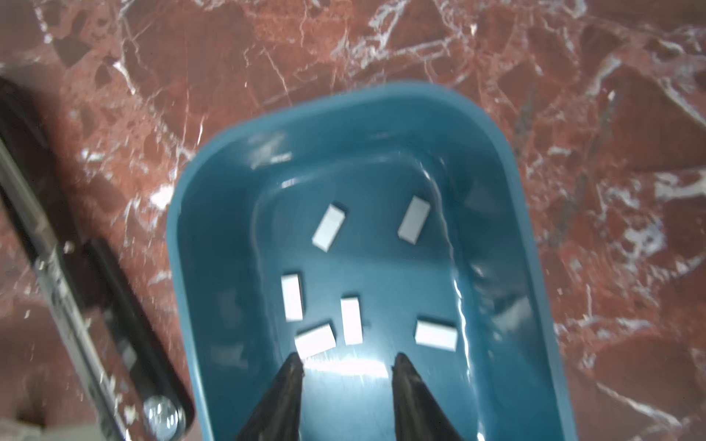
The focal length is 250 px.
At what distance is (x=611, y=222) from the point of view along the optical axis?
0.169m

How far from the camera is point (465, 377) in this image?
0.555 ft

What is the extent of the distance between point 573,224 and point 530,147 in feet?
0.188

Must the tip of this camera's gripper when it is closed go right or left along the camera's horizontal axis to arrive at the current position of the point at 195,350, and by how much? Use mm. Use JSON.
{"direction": "left", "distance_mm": 69}

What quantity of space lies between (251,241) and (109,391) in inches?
4.95

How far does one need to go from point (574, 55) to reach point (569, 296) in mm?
155

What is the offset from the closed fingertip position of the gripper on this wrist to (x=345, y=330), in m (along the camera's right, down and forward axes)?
(0.002, 0.019, 0.077)

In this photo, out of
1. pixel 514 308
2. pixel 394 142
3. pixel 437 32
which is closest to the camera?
pixel 514 308

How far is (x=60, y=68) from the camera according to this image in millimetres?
194

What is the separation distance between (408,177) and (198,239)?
132 mm

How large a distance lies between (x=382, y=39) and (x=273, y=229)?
0.493 ft

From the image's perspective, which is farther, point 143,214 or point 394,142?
point 143,214

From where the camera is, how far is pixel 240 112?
18.5 cm

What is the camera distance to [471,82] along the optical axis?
0.175 metres

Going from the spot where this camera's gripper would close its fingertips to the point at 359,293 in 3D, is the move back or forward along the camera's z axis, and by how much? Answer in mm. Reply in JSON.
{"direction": "forward", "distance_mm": 81}

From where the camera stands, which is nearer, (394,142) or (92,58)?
(394,142)

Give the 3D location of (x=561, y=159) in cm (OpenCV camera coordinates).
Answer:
(15.0, -4.0, 17.1)

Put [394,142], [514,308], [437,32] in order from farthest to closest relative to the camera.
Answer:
[437,32]
[394,142]
[514,308]

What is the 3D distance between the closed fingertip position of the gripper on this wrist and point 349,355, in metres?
0.090

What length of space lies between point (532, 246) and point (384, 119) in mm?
88

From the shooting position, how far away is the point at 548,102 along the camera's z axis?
0.563 feet

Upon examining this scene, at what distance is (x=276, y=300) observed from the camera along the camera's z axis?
0.178 meters

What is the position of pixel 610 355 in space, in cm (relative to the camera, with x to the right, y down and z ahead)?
(18.2, 8.5, 16.9)

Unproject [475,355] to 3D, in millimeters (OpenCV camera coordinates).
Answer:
(88, 84, 166)

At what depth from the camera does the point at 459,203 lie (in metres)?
0.153

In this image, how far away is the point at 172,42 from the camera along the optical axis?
18.8 centimetres

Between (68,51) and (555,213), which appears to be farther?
(68,51)
